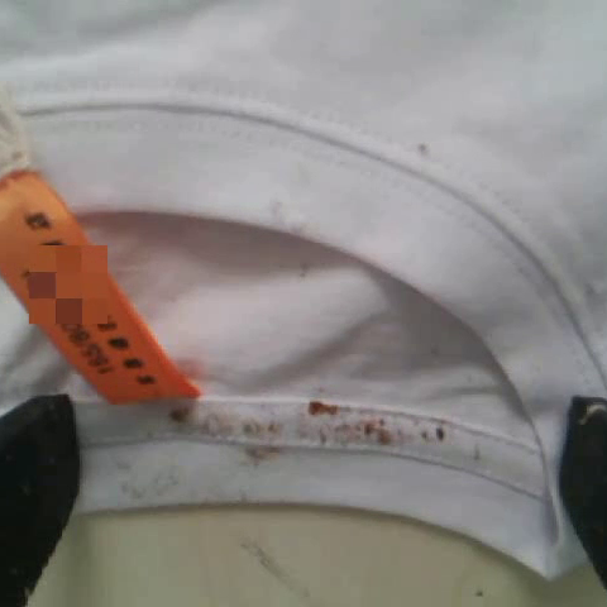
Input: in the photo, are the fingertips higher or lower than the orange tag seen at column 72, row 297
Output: lower
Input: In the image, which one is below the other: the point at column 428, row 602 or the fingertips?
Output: the point at column 428, row 602
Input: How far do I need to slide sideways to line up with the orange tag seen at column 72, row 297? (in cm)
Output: 4.2 to the left
